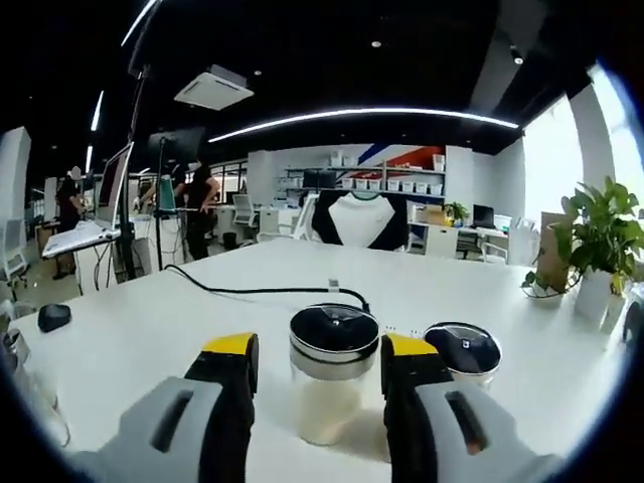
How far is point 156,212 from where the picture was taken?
1368mm

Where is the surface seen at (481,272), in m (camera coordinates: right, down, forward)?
(0.581, 0.112, 0.589)

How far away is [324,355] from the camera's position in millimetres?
99

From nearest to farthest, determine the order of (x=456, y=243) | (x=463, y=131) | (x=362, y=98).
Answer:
1. (x=456, y=243)
2. (x=362, y=98)
3. (x=463, y=131)

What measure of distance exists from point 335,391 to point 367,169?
17.289 feet

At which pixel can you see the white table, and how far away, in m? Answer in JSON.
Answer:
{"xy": [181, 322], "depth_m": 0.279}

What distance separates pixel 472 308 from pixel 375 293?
0.229 meters

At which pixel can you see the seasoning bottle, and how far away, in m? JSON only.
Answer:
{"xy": [331, 377], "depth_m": 0.102}

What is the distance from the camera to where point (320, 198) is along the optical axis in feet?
3.588

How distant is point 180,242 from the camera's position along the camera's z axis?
1.737 m

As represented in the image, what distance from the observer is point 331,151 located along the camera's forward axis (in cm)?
519.7

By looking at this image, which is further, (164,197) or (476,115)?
(476,115)

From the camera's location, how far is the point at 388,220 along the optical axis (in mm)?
964

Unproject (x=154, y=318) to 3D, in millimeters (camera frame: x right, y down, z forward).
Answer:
(-287, 136, 269)

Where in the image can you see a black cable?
(262, 291)

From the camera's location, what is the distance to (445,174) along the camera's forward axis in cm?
400.3

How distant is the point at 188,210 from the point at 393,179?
4.310 meters

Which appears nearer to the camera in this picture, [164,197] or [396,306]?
[396,306]

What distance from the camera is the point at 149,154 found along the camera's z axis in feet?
4.442

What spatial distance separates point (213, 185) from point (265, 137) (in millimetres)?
4280
